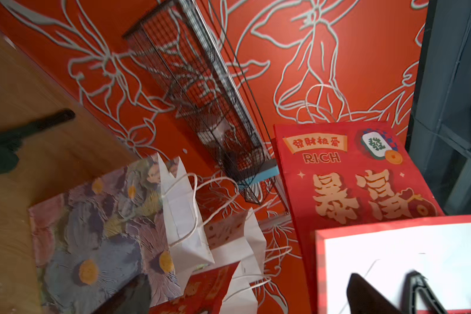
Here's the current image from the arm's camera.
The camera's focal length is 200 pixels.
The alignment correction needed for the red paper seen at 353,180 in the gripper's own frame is 14.9 cm right and 5.0 cm down.
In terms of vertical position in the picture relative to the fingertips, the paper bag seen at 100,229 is further up.
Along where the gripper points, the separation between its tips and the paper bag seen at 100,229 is 18.2 cm.
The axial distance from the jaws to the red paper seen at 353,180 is 18.1 cm.
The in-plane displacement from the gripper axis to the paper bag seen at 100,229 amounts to 23.5 cm left and 13.6 cm down.
